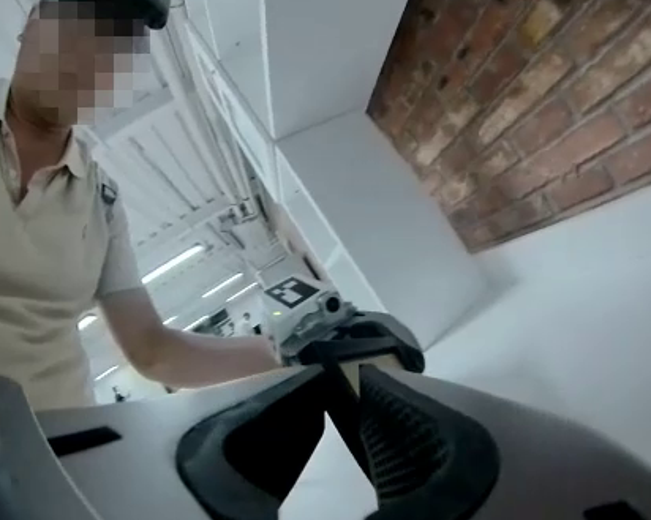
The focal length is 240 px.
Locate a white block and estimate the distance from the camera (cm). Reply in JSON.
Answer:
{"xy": [356, 195], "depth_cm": 44.8}

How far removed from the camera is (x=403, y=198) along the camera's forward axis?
1.507 ft

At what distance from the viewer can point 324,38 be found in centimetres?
27.3

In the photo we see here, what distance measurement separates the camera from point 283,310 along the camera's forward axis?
0.839 feet

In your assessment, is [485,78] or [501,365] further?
[485,78]

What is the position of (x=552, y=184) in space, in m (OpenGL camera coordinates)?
(0.384, 0.128, -0.293)

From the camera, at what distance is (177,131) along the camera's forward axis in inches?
75.65

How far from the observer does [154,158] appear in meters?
2.015

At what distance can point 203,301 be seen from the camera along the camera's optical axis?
4663 millimetres

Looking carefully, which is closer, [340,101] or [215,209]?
[340,101]

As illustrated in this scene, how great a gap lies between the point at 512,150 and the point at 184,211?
3.643 meters

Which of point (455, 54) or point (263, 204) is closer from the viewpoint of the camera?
point (455, 54)

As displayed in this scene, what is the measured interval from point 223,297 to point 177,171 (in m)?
2.974

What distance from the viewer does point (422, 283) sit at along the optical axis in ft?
1.412

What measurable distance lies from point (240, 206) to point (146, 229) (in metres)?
1.373

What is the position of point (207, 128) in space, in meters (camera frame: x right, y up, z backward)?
(-0.995, 1.079, -1.737)

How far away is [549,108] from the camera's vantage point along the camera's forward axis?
9.15 inches

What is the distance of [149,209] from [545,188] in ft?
11.439
